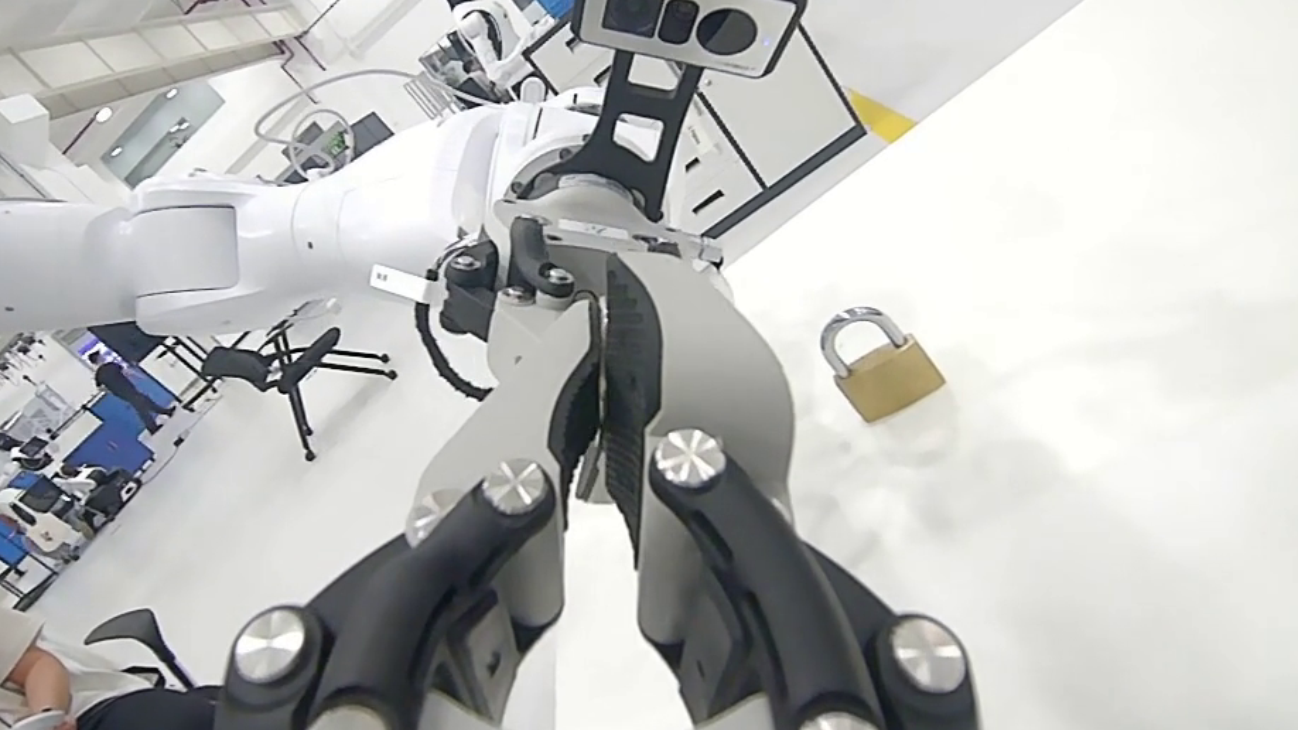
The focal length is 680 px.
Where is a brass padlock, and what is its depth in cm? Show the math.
Pixel: (888, 378)
Opposite edges: (840, 388), (909, 335)
Size in the image = √((909 - 840)² + (388 - 335)²) = 87 px
Physical size ≈ 4.1 cm
Depth = focal length × physical size / size in the image = 680 × 4.1 / 87 = 32.0 cm
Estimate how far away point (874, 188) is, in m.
0.51
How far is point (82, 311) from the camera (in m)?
0.40
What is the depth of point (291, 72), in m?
5.73
